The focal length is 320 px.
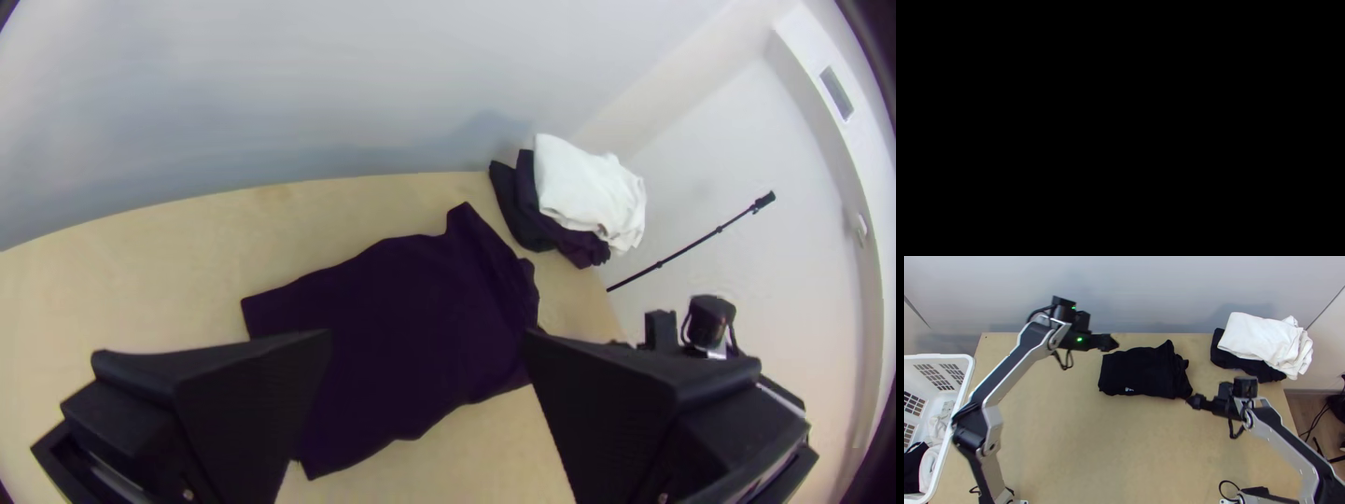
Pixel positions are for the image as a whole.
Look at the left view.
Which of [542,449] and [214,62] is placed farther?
[542,449]

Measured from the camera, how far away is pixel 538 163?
1.691 feet

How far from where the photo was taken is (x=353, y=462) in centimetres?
23.7

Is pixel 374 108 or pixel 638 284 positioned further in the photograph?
pixel 638 284

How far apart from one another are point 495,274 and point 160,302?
1.150ft

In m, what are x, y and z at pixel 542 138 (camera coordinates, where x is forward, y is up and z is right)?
(0.517, 0.212, 0.209)

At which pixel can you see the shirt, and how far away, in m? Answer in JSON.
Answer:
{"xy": [409, 326], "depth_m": 0.304}

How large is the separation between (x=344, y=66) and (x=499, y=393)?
0.459 metres

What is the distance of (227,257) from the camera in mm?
275

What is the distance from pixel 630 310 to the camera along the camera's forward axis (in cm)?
156.1

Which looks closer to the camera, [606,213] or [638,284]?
[606,213]

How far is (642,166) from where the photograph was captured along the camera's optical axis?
1.459 metres

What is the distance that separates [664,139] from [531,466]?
70.12 inches

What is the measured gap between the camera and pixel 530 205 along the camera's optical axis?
507mm

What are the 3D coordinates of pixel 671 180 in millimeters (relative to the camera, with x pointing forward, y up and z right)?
(1345, 424, 1337)

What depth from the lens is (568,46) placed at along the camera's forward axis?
48.6 cm

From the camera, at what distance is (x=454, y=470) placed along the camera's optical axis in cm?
29.8

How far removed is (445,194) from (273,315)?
0.322 metres
